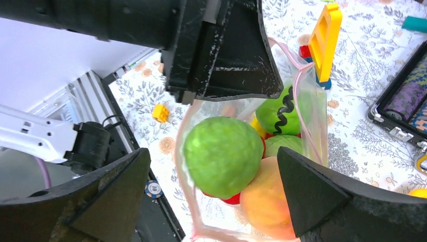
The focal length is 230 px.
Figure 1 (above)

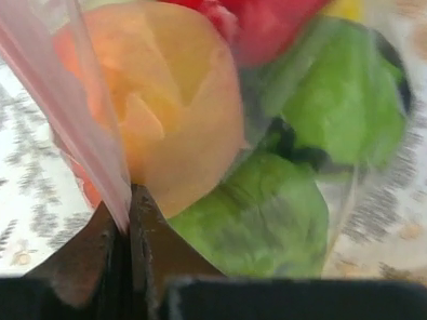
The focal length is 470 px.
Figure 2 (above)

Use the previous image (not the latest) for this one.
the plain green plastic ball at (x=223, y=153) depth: 17 cm
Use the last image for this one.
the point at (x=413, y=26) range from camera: 38 cm
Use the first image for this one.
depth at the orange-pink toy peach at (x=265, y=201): 19 cm
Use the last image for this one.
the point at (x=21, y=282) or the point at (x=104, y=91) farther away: the point at (x=104, y=91)
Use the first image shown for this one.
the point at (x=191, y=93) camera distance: 13 cm
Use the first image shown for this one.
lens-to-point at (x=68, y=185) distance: 9 cm
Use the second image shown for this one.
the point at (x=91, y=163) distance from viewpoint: 11 cm
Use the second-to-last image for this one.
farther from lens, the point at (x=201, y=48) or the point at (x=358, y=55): the point at (x=358, y=55)
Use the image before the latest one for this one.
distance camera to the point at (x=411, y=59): 42 cm
